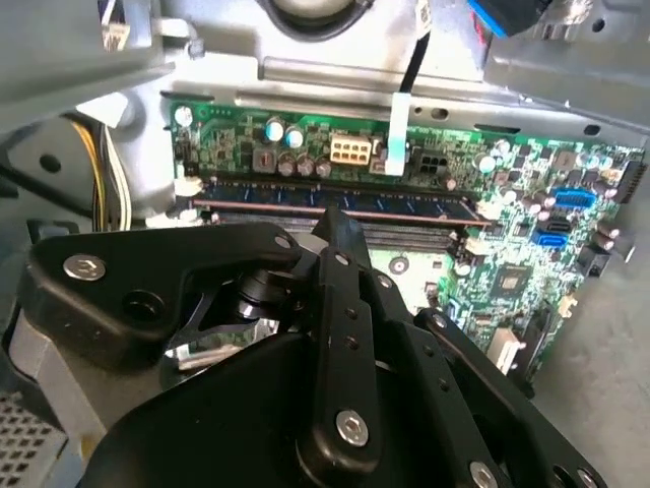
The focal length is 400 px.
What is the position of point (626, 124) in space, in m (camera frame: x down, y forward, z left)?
(-0.034, 0.114, -0.087)

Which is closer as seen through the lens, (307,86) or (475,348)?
(475,348)

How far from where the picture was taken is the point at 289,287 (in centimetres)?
10.9

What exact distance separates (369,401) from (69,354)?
0.165 feet

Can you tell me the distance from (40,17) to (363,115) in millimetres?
137

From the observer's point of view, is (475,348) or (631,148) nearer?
(475,348)

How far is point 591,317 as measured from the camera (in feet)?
0.801

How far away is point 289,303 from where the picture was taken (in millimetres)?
111

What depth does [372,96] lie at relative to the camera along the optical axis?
0.199m

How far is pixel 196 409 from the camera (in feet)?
0.203

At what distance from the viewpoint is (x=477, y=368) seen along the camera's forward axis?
100 millimetres

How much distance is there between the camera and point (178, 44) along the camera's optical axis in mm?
177

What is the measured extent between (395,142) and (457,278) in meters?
0.102

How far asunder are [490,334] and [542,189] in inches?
4.04

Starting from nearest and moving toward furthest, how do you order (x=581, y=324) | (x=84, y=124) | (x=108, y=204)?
(x=84, y=124) → (x=108, y=204) → (x=581, y=324)

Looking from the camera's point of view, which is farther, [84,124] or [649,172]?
[649,172]

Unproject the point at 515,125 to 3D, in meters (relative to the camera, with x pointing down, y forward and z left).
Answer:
(-0.062, 0.210, -0.101)

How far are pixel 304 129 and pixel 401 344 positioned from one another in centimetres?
13.1

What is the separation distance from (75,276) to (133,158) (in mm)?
158

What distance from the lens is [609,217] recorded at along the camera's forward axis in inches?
8.99

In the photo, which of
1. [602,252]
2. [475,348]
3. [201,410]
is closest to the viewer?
[201,410]

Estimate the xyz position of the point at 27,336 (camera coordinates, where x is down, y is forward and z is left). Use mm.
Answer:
(16, 67, 50)

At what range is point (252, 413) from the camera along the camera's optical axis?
2.58 inches
